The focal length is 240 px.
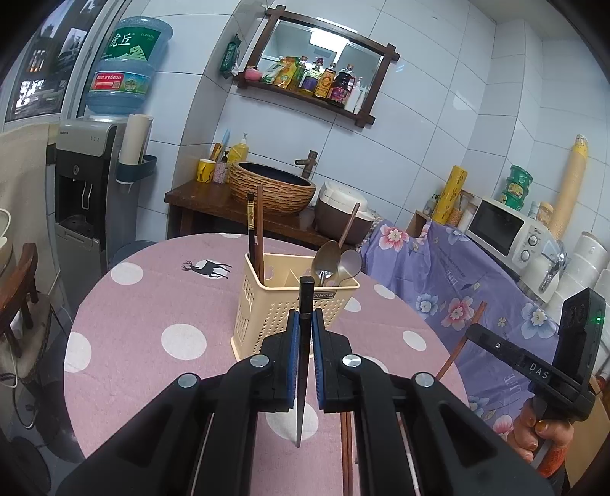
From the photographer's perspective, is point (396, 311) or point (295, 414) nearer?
point (295, 414)

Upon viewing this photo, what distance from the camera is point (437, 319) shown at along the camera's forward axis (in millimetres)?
892

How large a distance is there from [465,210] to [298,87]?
1.102 meters

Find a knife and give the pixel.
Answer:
(303, 366)

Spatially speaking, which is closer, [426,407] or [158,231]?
[426,407]

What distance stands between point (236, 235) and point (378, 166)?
0.956 m

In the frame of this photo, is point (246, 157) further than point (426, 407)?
Yes

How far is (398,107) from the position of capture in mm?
1059

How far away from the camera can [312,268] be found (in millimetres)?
337

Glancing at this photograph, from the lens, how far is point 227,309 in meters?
0.392

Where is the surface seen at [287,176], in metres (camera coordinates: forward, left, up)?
(1.132, 0.092, 0.402)

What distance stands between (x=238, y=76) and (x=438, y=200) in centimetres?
128.5

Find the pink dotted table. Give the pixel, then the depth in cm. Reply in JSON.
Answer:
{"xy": [126, 343], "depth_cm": 24.0}

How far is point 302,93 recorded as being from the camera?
0.948 metres

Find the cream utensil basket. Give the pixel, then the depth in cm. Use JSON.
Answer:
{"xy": [267, 305], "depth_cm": 24.5}

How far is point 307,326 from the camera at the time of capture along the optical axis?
0.115 metres

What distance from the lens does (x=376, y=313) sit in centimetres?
54.2

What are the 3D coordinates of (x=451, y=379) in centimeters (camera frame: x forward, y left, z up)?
(39.2, -32.5, -27.5)

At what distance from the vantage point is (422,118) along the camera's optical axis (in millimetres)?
1085

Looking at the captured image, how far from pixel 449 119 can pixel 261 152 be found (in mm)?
1184
